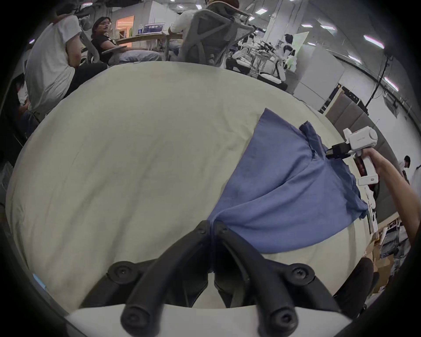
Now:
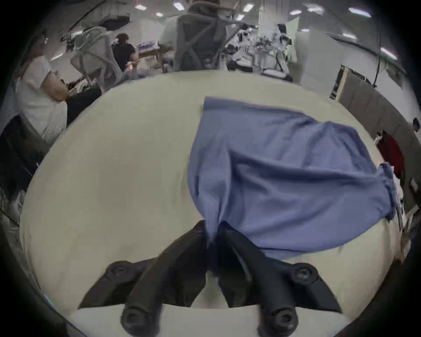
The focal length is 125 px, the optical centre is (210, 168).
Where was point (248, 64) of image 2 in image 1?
[247, 64]
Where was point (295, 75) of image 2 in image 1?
[290, 83]
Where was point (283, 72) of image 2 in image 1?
[279, 79]
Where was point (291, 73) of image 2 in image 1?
[287, 81]
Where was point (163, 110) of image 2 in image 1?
[174, 95]
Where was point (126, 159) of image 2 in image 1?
[144, 130]
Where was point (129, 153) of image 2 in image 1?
[146, 126]
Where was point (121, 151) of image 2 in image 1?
[138, 123]
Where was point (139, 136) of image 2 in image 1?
[154, 113]
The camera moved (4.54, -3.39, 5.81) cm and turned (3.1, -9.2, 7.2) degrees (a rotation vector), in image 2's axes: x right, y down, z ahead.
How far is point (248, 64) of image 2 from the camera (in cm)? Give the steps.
In image 1: (247, 64)
Lens distortion: too large to triangulate
Depth by eye ≈ 245.3 cm
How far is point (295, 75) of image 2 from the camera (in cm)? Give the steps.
In image 1: (290, 83)
Lens distortion: too large to triangulate
Depth by eye ≈ 205.4 cm
